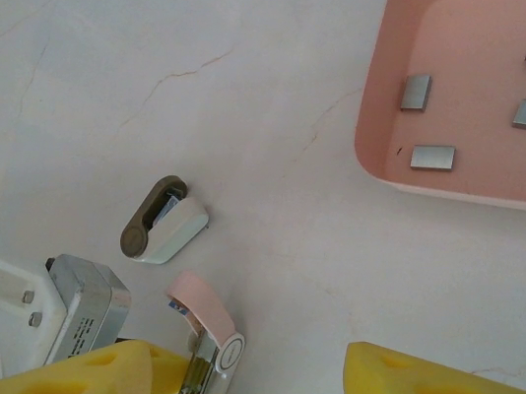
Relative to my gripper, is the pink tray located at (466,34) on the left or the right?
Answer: Right.
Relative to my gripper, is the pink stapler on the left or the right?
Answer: Left.
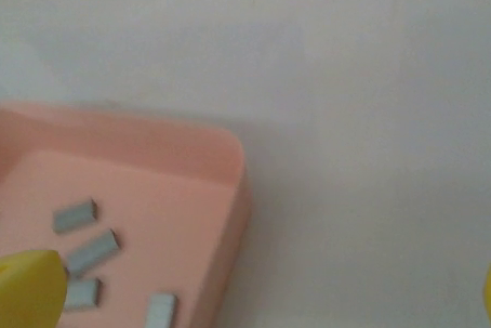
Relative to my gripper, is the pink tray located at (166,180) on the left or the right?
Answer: Left.
